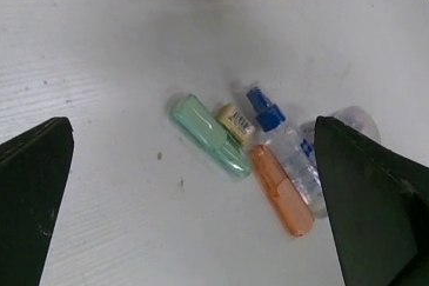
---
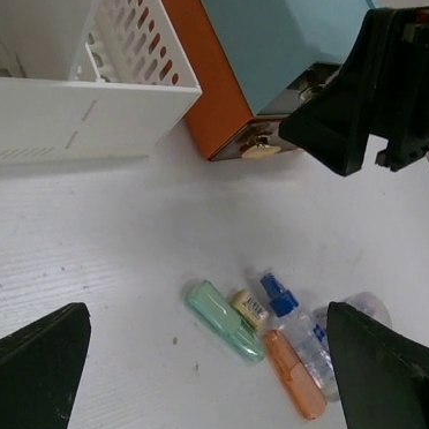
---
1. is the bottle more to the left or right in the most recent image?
right
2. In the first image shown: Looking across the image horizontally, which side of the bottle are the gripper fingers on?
left
